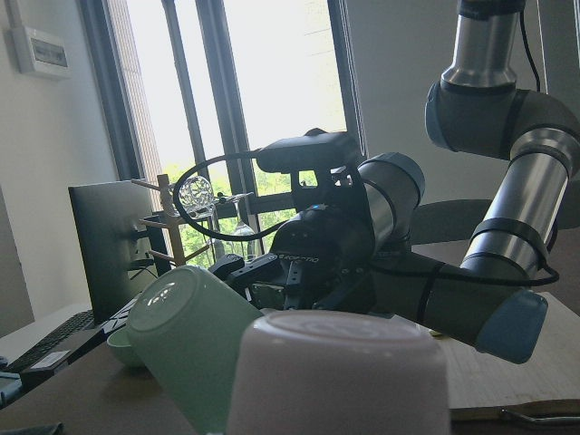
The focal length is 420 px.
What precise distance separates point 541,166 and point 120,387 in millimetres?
700

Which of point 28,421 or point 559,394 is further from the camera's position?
point 28,421

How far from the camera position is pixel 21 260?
2159mm

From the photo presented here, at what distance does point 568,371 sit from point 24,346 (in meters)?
1.383

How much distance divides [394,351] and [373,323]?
0.022m

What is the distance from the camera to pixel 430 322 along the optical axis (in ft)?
1.291

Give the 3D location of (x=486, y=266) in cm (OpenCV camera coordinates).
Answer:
(19.0, 4.5, 40.9)

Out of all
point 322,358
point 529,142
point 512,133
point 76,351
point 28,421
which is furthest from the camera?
point 76,351

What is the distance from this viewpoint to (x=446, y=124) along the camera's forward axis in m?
0.630

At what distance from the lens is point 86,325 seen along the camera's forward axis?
1299 millimetres

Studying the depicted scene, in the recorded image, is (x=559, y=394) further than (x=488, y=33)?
No

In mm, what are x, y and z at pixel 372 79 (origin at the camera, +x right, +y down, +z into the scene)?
(449, -767, 2298)

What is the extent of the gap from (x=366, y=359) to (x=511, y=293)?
0.944 ft

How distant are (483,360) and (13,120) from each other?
98.61 inches

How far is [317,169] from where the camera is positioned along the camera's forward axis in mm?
333

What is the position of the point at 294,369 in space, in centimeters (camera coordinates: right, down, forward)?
(0.1, 4.8, 13.6)

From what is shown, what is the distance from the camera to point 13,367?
3.526 feet

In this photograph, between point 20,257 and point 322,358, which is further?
point 20,257

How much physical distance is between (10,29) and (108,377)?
2340mm

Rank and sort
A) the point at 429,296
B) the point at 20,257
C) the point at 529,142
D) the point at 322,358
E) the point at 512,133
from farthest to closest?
1. the point at 20,257
2. the point at 512,133
3. the point at 529,142
4. the point at 429,296
5. the point at 322,358

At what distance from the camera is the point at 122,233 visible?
1138 millimetres

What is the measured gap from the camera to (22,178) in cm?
223.5

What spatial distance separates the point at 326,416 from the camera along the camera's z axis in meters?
0.129
